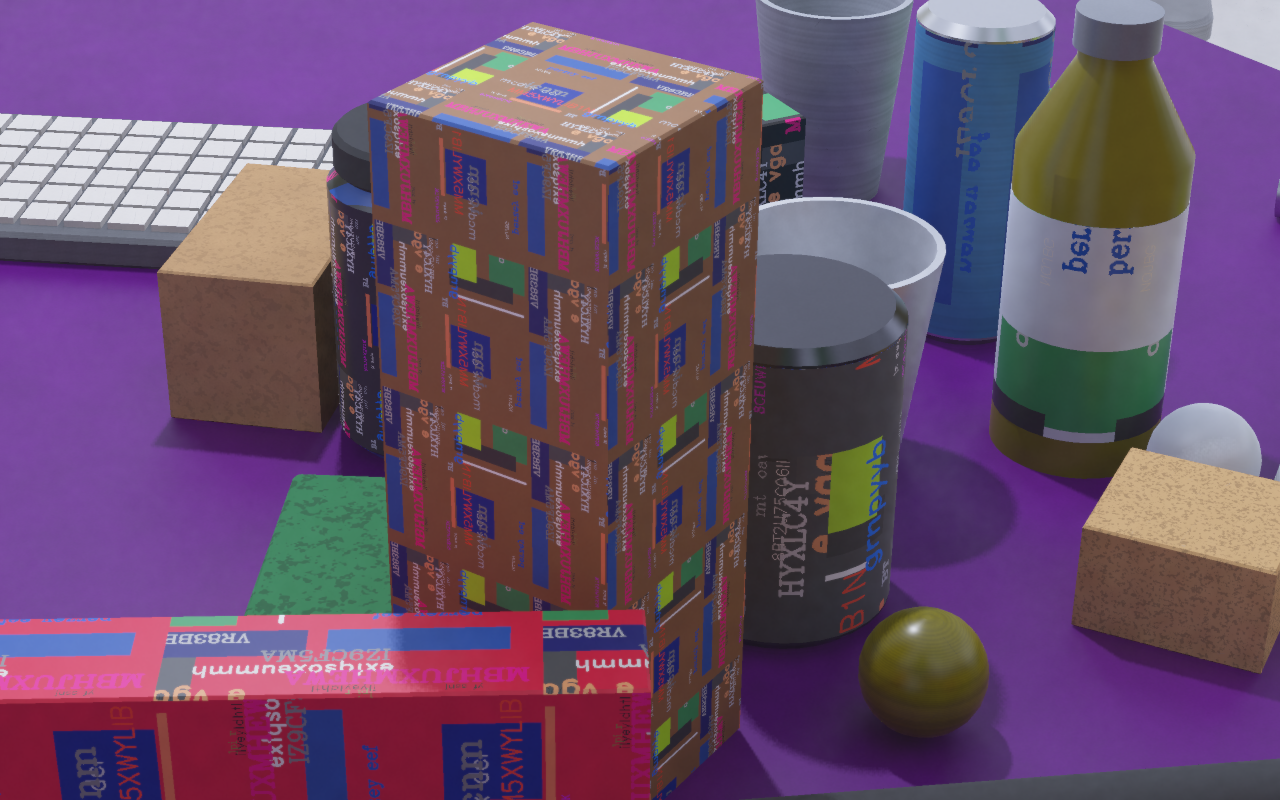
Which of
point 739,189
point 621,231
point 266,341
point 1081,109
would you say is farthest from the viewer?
point 266,341

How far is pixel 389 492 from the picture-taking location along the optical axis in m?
0.68

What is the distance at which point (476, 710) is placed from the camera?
0.60 metres

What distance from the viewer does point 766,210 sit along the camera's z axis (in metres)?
0.87

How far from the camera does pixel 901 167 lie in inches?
44.18

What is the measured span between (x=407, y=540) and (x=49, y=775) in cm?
12.6

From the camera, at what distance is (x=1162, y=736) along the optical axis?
74.1 cm

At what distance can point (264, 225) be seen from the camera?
35.95 inches

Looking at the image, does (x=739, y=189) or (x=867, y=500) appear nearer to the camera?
(x=739, y=189)

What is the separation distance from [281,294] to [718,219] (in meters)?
0.28

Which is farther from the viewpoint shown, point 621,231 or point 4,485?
point 4,485

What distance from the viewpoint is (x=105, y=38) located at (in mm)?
1260

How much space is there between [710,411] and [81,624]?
0.585 feet

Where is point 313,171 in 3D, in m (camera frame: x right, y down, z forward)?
(-0.130, -0.091, 0.958)

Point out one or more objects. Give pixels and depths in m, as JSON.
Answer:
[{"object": "ball", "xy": [923, 672], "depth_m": 0.716}]

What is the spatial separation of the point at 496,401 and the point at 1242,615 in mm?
269

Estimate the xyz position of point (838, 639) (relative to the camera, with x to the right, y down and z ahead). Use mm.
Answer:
(65, 78, 785)

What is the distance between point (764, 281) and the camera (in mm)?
767
